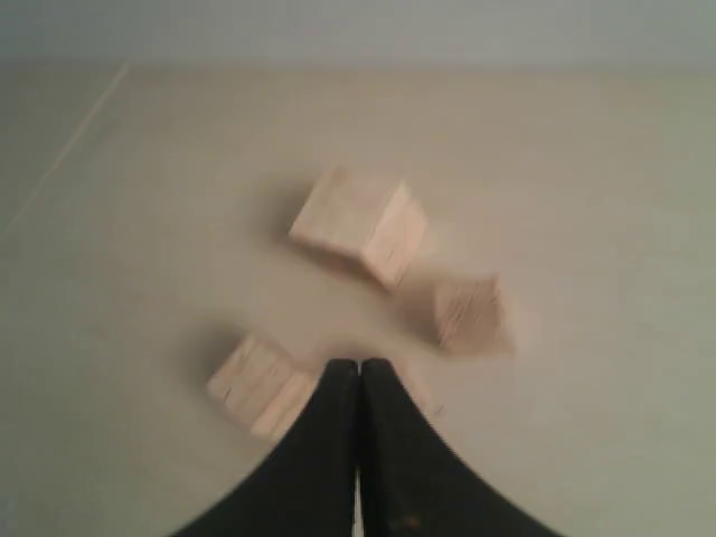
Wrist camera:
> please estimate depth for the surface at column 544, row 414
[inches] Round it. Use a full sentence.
Seen from the camera, the surface at column 544, row 414 lies at a depth of 16 inches.
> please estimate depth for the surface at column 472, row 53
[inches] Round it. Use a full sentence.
Seen from the camera, the surface at column 472, row 53 lies at a depth of 23 inches.
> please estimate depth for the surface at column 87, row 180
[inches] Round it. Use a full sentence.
Seen from the camera, the surface at column 87, row 180 lies at a depth of 29 inches.
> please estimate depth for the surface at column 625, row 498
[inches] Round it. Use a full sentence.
Seen from the camera, the surface at column 625, row 498 lies at a depth of 14 inches.
